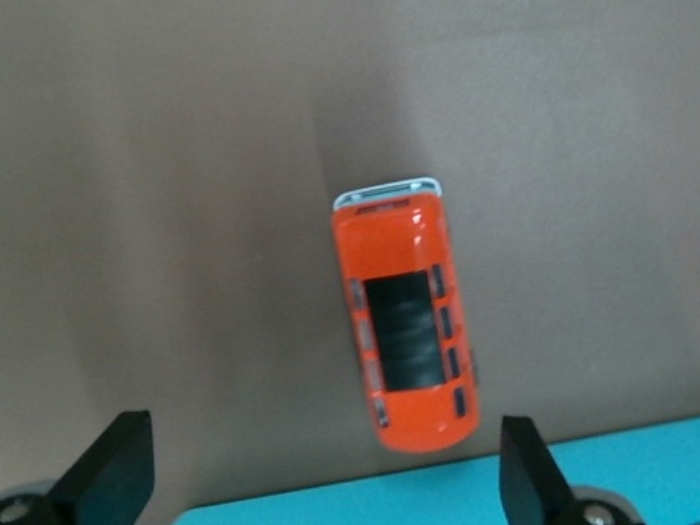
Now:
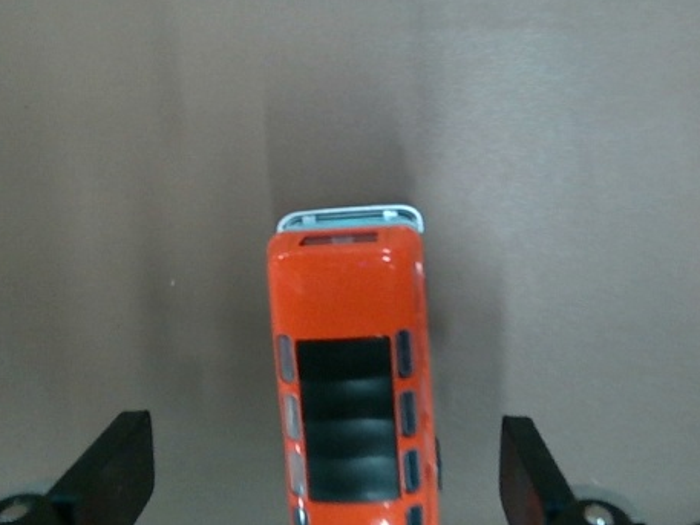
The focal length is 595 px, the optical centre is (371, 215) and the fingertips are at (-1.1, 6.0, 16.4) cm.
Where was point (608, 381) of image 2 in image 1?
[594, 291]
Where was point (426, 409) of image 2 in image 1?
[459, 318]
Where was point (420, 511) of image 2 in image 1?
[462, 391]
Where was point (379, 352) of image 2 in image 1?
[420, 282]
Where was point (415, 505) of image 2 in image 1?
[458, 387]
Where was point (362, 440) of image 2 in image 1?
[414, 345]
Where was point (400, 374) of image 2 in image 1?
[437, 295]
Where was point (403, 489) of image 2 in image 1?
[448, 376]
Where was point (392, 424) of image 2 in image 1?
[435, 331]
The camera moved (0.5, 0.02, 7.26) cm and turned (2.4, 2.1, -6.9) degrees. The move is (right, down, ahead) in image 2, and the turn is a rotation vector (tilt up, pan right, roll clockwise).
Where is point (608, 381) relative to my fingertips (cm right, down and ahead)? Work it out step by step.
Same point in image 1: (594, 291)
Lens distortion: small
Corrected for the turn = (594, 291) rotated by (-2.4, -2.1, 6.9) degrees = (559, 340)
Shift in x = 559 - 608 = -49 px
Pixels from centre = 559 - 371 = 188 px
Depth = (focal length * move right - pixels from centre * move ahead) / shift = (595 * 0.5 - 188 * 7.26) / (-49) = (297.5 - 1364.88) / (-49) = -1067.38 / (-49) = 21.8 cm
Right of the camera = (x - centre x) * depth / focal length = (608 - 371) * 21.8 / 595 = 8.7 cm
Down from the camera = (y - centre y) * depth / focal length = (381 - 215) * 21.8 / 595 = 6.1 cm
From the fingertips = (right, down, depth) - fingertips = (8.7, 6.1, 21.8) - (-1.1, 6.0, 16.4) = (9.8, 0.1, 5.4) cm
If I closed now, would that point be between the fingertips? no
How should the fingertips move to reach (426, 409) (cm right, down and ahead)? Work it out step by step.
Same point in image 1: (459, 318)
Lens distortion: small
Corrected for the turn = (459, 318) rotated by (-2.4, -2.1, 6.9) degrees = (423, 352)
Shift in y = 352 - 409 = -57 px
Pixels from centre = 352 - 215 = 137 px
Depth = (focal length * move down - pixels from centre * move ahead) / shift = (595 * 0.02 - 137 * 7.26) / (-57) = (11.9 - 994.62) / (-57) = -982.72 / (-57) = 17.2 cm
Right of the camera = (x - centre x) * depth / focal length = (426 - 371) * 17.2 / 595 = 1.6 cm
Down from the camera = (y - centre y) * depth / focal length = (409 - 215) * 17.2 / 595 = 5.6 cm
From the fingertips = (right, down, depth) - fingertips = (1.6, 5.6, 17.2) - (-1.1, 6.0, 16.4) = (2.7, -0.4, 0.8) cm
If I closed now, would that point be between the fingertips? maybe
